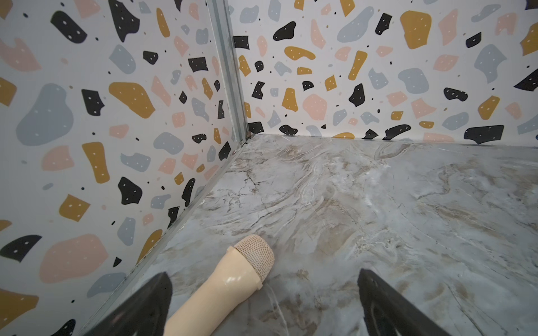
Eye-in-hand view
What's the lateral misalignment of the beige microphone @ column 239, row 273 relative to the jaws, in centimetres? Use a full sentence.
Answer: The left/right displacement of the beige microphone @ column 239, row 273 relative to the tool tip is 2.4cm left.
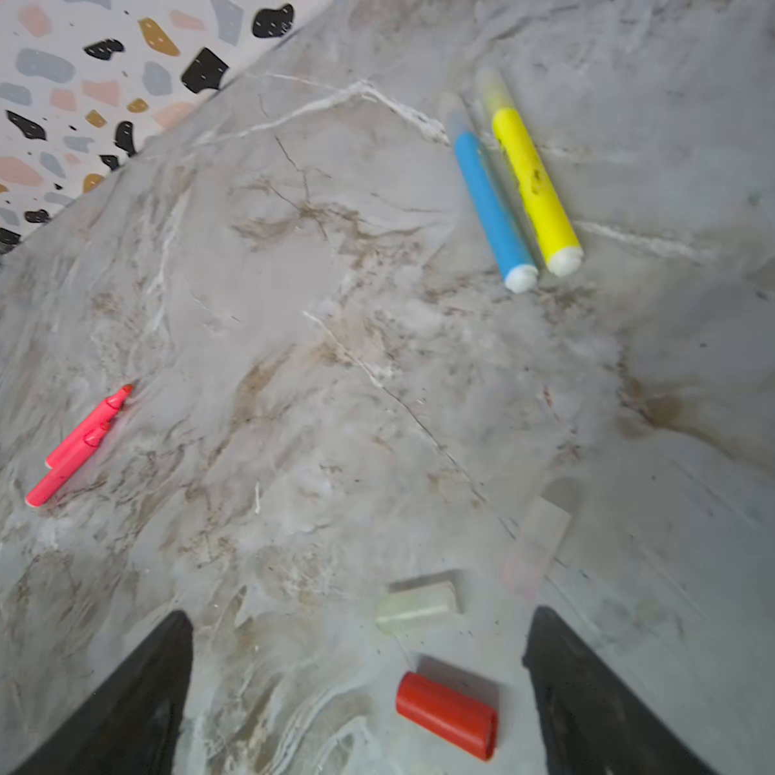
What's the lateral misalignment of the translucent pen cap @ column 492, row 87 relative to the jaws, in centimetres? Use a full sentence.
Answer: The left/right displacement of the translucent pen cap @ column 492, row 87 relative to the tool tip is 7.3cm right.
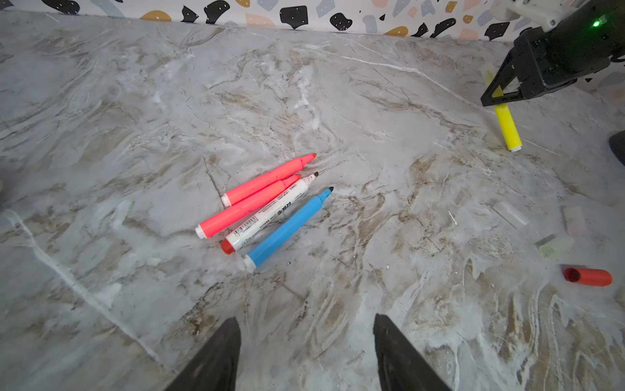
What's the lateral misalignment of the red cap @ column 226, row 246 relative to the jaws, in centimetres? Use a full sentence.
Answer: The left/right displacement of the red cap @ column 226, row 246 relative to the tool tip is 7.6cm left.
